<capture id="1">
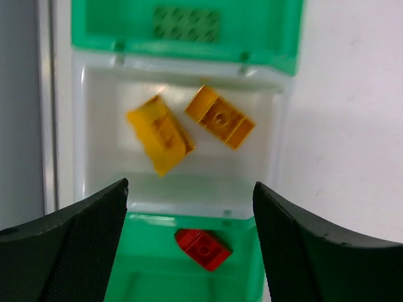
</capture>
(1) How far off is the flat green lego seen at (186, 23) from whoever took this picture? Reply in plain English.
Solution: 24.0 centimeters or so.
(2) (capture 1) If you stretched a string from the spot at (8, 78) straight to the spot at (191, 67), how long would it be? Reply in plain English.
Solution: My estimate is 19.1 centimeters.
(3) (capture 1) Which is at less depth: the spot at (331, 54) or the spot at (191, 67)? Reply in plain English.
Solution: The spot at (191, 67) is closest.
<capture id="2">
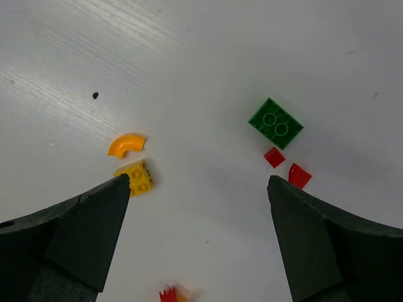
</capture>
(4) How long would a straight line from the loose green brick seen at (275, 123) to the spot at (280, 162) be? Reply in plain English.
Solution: Somewhere around 4.6 centimeters.
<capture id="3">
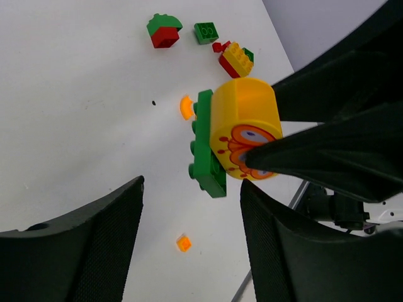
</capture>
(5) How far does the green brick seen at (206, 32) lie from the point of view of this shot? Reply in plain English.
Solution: That's 45.4 centimeters.
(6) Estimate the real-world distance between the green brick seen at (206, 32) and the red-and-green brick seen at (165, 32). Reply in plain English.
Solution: It's about 10.6 centimeters.
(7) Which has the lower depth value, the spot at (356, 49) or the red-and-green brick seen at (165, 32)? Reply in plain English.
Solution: The spot at (356, 49), it seems.
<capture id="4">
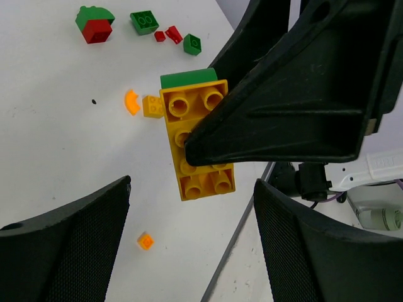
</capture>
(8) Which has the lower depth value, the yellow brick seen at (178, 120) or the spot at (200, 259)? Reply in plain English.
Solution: The yellow brick seen at (178, 120) is closer.
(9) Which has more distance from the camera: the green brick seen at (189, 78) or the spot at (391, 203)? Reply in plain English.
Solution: The spot at (391, 203), by depth.
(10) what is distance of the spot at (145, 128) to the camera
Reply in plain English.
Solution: Estimated at 41.0 centimeters.
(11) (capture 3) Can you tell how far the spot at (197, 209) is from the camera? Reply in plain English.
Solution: It's 40.2 centimeters away.
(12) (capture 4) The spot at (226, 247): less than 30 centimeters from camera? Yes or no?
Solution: No.
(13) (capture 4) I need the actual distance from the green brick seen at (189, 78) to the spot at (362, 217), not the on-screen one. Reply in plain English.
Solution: 111.6 centimeters
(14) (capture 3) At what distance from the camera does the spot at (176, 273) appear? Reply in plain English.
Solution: Roughly 36.0 centimeters from the viewpoint.
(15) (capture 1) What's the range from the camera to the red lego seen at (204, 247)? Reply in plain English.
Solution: Close to 27.1 centimeters.
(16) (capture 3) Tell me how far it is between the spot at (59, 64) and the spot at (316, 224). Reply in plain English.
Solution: I get 33.6 centimeters.
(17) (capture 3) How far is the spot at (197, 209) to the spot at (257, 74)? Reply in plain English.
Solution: Close to 35.3 centimeters.
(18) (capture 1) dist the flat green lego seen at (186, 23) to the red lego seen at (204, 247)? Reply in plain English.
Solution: Around 22.5 centimeters, point to point.
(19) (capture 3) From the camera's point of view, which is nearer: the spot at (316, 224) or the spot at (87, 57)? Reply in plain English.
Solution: Pretty sure it's the spot at (316, 224).
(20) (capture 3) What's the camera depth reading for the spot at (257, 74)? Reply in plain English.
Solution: Roughly 57.3 centimeters.
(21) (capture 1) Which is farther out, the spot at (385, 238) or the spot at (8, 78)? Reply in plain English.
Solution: The more distant is the spot at (385, 238).
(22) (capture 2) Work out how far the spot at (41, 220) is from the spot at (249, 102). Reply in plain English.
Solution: Around 21.7 centimeters.
